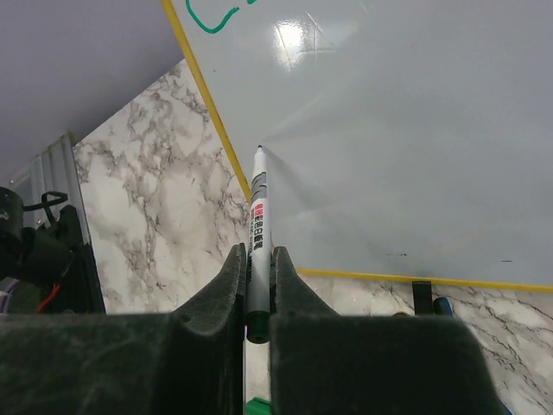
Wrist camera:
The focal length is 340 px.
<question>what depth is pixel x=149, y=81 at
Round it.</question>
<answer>The camera is 62 centimeters from pixel x=149, y=81.</answer>
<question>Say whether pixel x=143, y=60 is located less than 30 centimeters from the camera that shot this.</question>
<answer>no</answer>
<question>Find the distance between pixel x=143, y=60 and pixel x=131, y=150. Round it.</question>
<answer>Approximately 19 centimeters.</answer>
